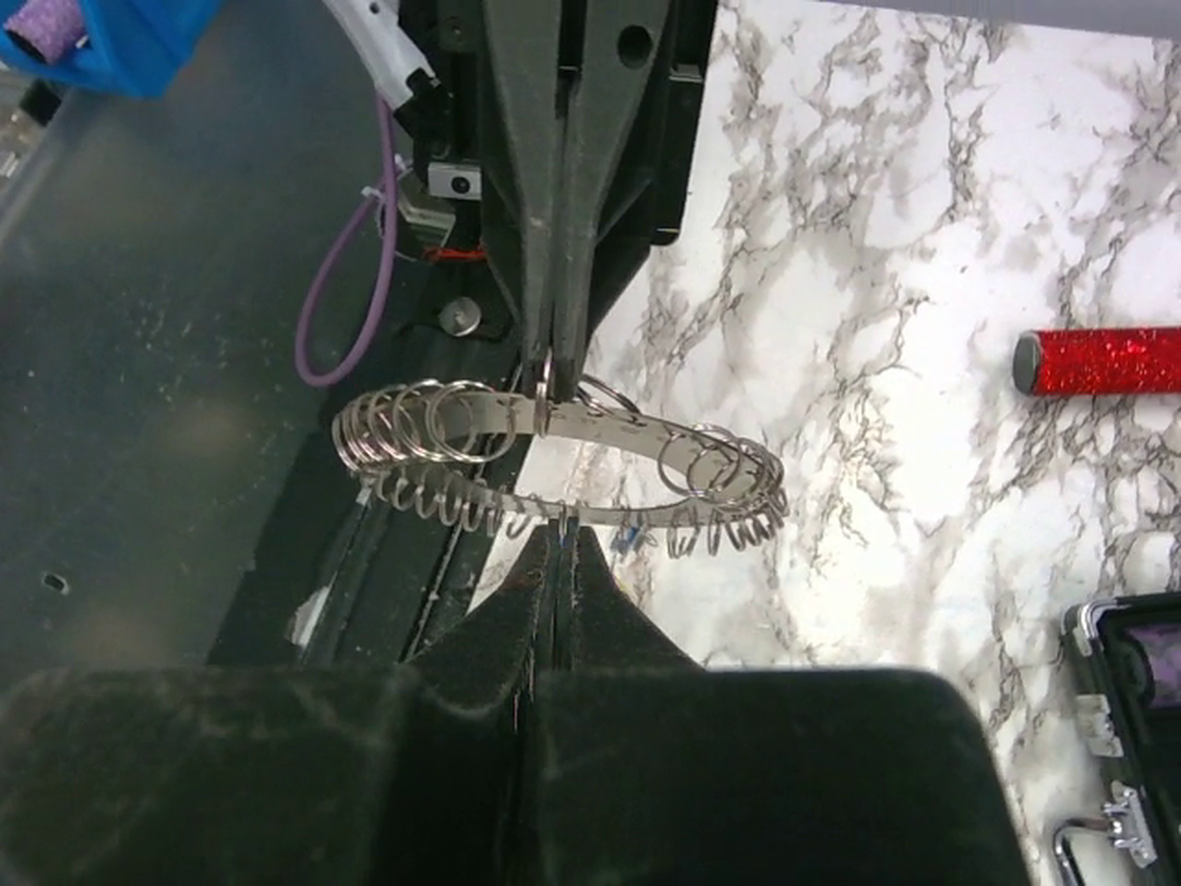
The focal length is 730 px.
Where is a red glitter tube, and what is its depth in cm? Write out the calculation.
Position in the image: (1056, 360)
Edges: (1096, 330), (1098, 393)
Apparent size = √((1098 - 1096)² + (393 - 330)²) = 63 px
Physical size ≈ 3.6 cm
Distance = focal length · physical size / apparent size = 730 · 3.6 / 63 = 41.7 cm
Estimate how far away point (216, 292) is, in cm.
55.8
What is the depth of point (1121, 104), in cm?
49.8
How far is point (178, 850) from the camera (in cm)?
2.9
